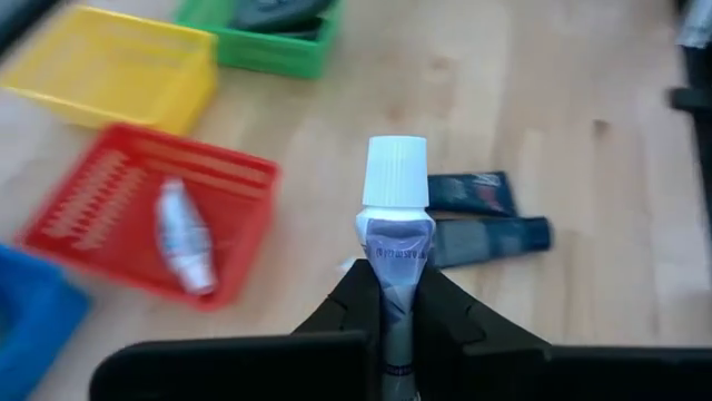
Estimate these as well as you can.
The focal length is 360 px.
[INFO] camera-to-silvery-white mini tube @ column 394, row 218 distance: 0.084 metres
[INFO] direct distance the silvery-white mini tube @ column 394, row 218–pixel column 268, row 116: 0.306 metres
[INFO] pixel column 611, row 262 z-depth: 0.290 metres
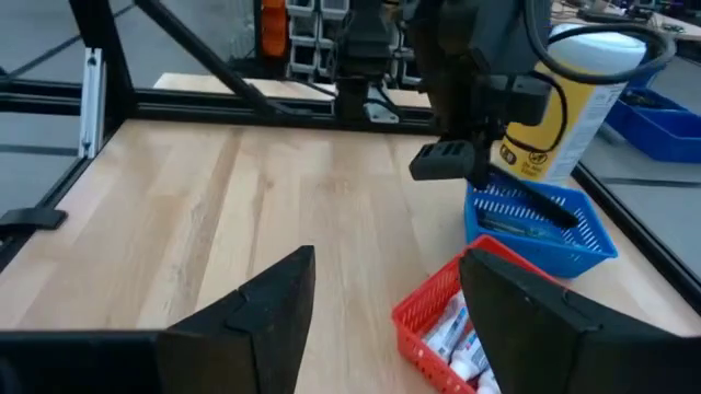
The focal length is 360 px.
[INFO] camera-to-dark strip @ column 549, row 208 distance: 0.449 metres
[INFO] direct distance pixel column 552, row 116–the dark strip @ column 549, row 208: 0.126 metres
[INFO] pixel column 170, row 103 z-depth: 0.588 metres
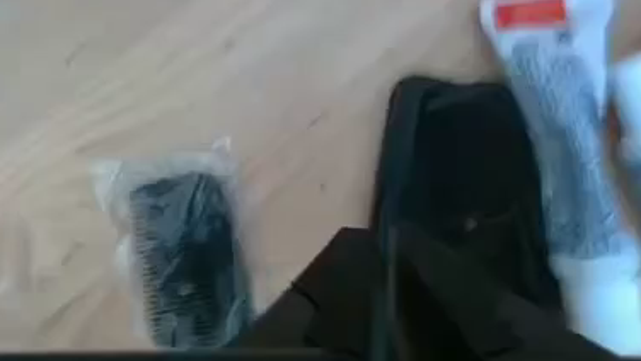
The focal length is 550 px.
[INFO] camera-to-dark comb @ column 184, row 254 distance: 0.165 metres
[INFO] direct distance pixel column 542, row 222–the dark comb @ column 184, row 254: 0.102 metres
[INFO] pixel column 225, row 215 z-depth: 0.164 metres
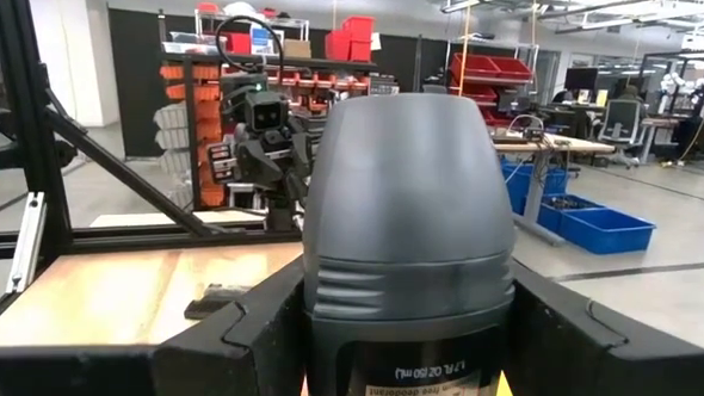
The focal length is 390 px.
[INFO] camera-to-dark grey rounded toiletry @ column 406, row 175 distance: 0.073 metres
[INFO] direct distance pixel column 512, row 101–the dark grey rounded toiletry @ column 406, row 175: 4.222 metres
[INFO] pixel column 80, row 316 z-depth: 0.497 metres
